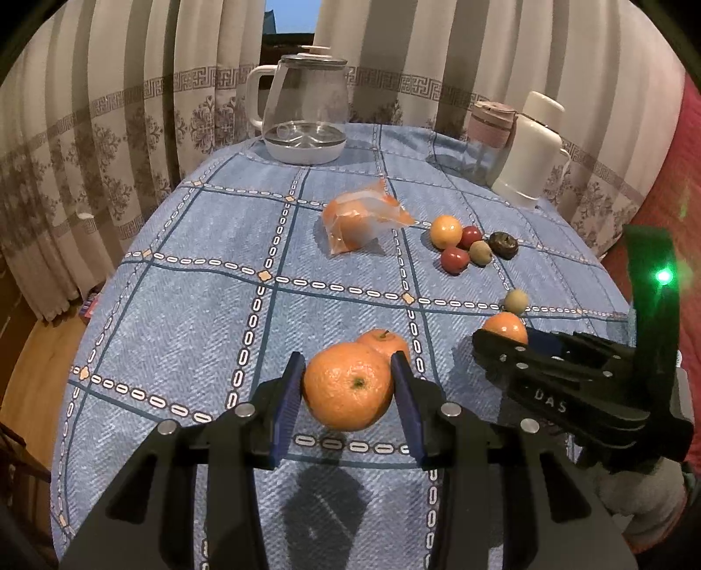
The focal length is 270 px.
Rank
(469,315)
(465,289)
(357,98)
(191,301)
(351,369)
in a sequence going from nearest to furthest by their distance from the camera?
(351,369)
(191,301)
(469,315)
(465,289)
(357,98)

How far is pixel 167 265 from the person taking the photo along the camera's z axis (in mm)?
207

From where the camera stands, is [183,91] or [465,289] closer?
[465,289]

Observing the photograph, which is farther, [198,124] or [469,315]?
[198,124]

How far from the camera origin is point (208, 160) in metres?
0.359

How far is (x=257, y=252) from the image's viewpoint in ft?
0.797

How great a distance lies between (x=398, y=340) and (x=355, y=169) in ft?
1.112

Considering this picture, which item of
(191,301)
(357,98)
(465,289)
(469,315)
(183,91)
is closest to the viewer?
(191,301)

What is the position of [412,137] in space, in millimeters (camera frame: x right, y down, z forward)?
(140, -332, 513)

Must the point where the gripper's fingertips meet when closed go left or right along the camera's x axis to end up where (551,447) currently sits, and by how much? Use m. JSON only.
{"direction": "right", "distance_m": 0.058}

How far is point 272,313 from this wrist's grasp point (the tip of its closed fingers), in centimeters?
9.5

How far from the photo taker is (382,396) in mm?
103

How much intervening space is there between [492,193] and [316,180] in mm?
348

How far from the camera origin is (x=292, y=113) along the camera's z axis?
1.334 feet

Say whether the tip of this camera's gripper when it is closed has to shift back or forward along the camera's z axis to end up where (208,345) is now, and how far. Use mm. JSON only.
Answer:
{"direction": "forward", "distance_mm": 38}

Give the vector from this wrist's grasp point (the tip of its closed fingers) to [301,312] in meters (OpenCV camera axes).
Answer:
(-0.036, -0.017, 0.079)

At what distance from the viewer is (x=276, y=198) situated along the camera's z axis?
1.009 feet

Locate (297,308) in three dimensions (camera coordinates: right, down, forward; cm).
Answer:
(-4.0, 1.6, 21.1)

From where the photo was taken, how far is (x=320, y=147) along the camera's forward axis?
0.401m

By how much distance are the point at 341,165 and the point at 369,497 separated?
44.9 cm

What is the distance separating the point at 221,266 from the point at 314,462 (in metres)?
0.175

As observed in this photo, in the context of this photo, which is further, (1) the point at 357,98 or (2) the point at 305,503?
(1) the point at 357,98

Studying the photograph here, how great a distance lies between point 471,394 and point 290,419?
146 millimetres

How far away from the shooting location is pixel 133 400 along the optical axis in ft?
0.400

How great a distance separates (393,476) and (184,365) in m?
0.151

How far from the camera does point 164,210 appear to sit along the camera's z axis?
0.826 feet

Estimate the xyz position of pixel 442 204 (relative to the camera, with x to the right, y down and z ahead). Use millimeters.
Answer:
(138, -124, 364)
